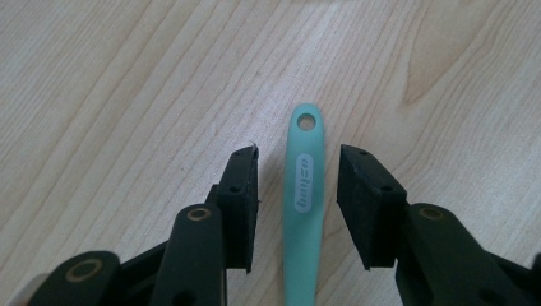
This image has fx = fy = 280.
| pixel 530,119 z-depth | 12 cm. |
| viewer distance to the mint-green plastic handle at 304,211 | 12 cm. |
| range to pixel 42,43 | 14 cm. |
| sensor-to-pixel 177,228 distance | 7 cm. |
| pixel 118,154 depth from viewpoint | 13 cm. |
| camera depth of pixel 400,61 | 12 cm. |
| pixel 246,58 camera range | 13 cm. |
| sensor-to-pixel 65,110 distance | 14 cm. |
